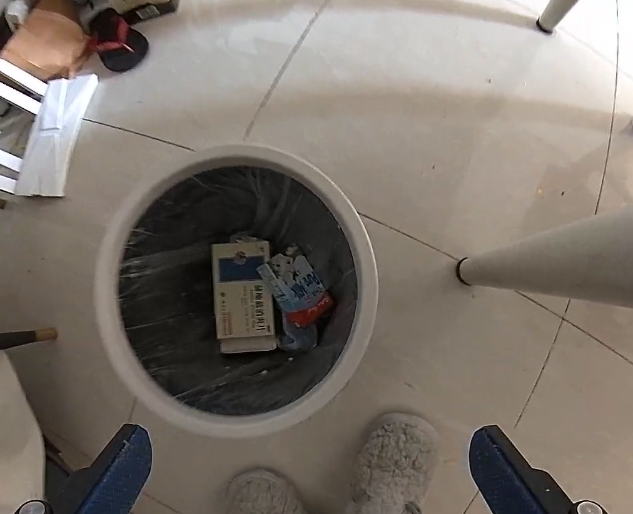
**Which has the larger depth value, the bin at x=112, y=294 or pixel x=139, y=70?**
pixel x=139, y=70

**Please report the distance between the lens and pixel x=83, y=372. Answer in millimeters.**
589 millimeters

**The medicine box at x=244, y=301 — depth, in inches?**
18.6 inches

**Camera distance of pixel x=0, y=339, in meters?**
0.453 meters

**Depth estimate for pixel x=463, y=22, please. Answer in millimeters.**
606 millimeters

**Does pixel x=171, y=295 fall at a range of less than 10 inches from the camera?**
no

